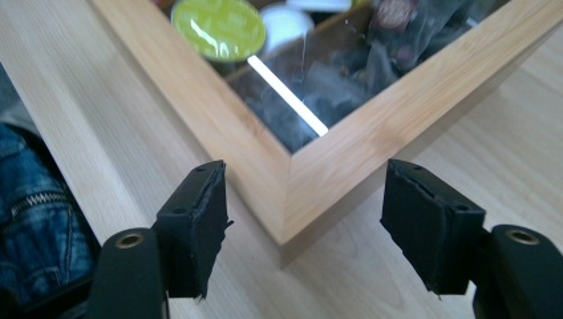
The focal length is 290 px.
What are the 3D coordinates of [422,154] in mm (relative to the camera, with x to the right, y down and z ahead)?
(101, -3, 206)

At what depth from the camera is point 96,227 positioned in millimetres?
182

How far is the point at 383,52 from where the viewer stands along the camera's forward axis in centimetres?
16.2

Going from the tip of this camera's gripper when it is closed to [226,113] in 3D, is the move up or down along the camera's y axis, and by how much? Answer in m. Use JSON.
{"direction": "up", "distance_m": 0.026}

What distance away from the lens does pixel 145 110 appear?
22.1cm

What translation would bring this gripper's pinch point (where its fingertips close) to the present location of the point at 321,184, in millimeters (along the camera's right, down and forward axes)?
(6, 3, -4)

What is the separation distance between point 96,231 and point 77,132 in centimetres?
8.1

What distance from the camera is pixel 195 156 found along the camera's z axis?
204mm

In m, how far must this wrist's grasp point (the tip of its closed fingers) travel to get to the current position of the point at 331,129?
0.02

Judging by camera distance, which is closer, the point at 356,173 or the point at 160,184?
the point at 356,173

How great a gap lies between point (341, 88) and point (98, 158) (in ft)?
0.57

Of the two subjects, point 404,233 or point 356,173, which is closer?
point 404,233

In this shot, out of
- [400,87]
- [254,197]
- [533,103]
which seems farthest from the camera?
[533,103]

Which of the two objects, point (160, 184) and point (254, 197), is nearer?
point (254, 197)

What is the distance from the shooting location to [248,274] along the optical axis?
0.17 meters

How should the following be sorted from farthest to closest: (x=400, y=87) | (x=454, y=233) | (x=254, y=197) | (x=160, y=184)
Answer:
(x=160, y=184)
(x=400, y=87)
(x=254, y=197)
(x=454, y=233)

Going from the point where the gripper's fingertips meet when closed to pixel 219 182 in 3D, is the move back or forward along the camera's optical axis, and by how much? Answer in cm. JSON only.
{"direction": "back", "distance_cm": 2.5}

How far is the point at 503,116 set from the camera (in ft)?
0.73

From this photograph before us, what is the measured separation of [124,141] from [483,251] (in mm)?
218

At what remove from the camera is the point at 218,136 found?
0.395 feet

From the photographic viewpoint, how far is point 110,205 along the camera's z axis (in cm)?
18.8

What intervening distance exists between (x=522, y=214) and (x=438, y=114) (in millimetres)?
126

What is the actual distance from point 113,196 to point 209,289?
9.0 cm

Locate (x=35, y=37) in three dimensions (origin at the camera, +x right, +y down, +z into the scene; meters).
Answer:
(-0.218, -0.108, 0.255)

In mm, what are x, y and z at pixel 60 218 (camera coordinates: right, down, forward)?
(-171, 46, 222)

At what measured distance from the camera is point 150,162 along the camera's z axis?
202 mm
